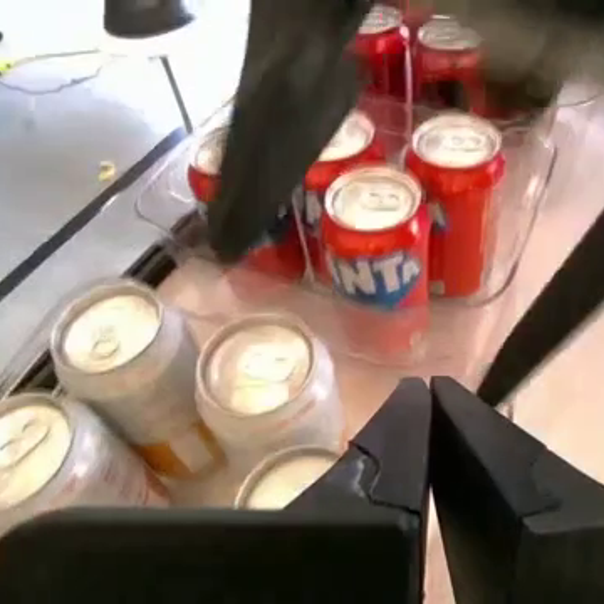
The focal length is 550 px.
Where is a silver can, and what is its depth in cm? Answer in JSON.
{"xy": [267, 400], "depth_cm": 23.5}
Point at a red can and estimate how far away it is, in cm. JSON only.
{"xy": [453, 160], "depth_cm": 32.7}
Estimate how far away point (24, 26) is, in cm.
300.3
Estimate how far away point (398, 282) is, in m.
0.320
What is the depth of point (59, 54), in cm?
275.1
